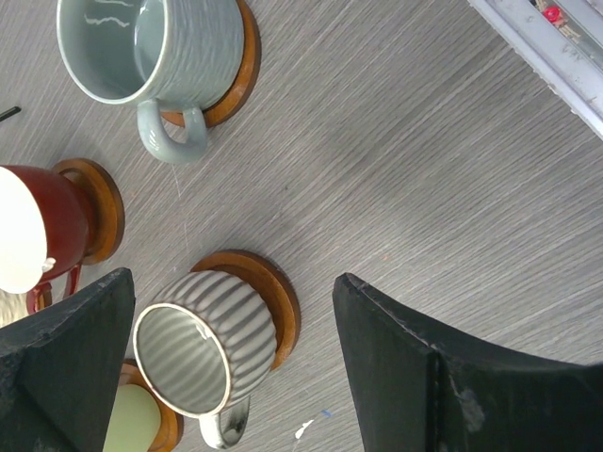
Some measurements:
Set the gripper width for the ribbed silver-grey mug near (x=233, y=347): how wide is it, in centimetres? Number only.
9.3
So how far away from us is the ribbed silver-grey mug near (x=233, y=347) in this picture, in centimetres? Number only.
26.5
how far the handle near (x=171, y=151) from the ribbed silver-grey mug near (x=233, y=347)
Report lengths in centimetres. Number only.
13.4
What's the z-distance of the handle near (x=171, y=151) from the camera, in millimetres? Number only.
265
